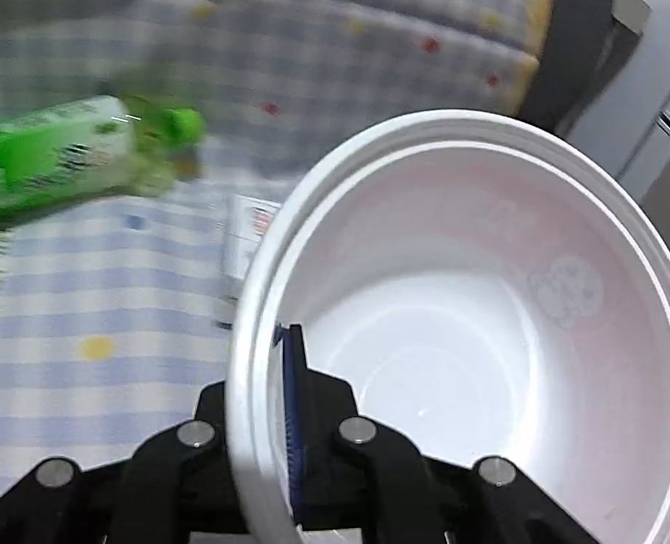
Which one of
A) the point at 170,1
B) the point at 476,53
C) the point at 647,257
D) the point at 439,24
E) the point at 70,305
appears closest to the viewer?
the point at 647,257

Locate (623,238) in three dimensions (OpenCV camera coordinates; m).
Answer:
(0.103, -0.009, 0.134)

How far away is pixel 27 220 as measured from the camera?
0.240 metres

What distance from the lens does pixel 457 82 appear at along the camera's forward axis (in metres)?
0.363

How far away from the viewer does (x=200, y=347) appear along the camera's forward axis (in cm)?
22.5

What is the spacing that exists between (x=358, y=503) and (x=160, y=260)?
219 mm

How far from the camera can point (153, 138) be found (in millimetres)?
283

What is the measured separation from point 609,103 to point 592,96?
38 millimetres

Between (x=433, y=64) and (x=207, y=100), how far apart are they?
0.620ft

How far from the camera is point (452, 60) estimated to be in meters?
0.343

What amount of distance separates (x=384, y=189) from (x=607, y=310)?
0.099m

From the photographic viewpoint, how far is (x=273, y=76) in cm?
30.7

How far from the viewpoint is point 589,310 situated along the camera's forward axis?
15.2cm

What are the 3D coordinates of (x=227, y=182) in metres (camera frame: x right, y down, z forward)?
(-0.089, -0.074, 0.358)

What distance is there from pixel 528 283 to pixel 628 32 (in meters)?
0.624

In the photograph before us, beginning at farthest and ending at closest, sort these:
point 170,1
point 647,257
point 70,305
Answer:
1. point 170,1
2. point 70,305
3. point 647,257

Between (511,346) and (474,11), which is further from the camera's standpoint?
(474,11)

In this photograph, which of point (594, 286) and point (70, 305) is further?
point (70, 305)

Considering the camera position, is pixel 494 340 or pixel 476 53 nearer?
pixel 494 340

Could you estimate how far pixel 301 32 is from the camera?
28.4 centimetres

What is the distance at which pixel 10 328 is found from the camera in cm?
19.0

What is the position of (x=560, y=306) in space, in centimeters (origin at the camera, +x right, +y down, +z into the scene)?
(8.9, 1.5, 16.0)

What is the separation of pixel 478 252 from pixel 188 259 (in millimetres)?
179
